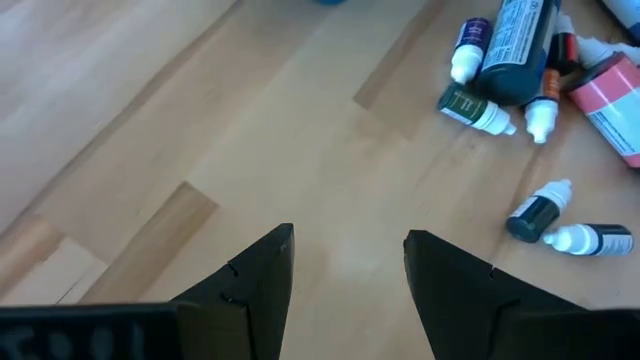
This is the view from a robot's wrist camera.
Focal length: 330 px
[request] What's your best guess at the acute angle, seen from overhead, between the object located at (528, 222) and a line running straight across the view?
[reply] ~45 degrees
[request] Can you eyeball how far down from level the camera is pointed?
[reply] ~73 degrees
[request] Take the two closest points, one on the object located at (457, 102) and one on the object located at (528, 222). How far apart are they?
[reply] ~3.6 cm
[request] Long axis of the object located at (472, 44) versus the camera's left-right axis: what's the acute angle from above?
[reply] ~67 degrees
